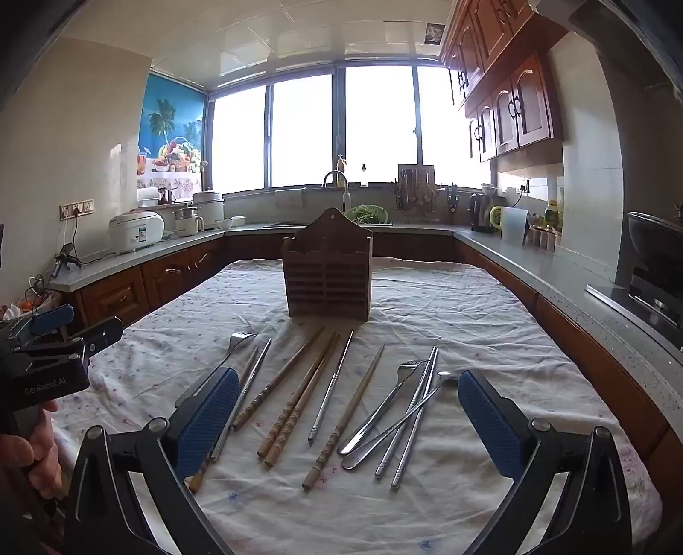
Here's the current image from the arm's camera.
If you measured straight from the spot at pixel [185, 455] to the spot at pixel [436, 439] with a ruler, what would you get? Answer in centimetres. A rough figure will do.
21 centimetres
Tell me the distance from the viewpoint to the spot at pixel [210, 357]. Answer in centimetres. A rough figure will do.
33 centimetres
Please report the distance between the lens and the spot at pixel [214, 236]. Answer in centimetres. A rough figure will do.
147 centimetres
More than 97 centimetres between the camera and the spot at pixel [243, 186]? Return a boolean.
true
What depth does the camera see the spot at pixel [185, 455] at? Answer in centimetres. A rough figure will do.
6 centimetres
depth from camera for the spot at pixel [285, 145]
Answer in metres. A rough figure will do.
2.06 metres
